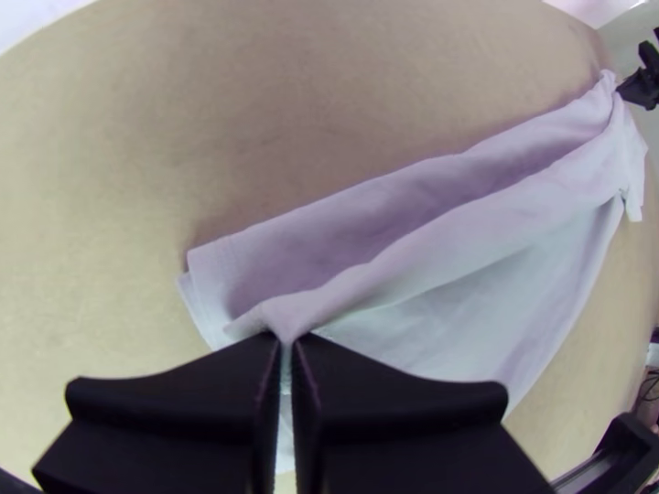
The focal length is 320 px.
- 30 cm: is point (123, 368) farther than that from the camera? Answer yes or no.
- no
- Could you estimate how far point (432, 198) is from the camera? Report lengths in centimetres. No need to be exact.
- roughly 16 cm
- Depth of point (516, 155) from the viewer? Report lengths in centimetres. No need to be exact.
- roughly 18 cm
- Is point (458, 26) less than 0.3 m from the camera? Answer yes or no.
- yes
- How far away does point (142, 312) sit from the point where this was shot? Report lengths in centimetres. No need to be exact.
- roughly 12 cm
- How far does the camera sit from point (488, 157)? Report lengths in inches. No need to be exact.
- roughly 7 in
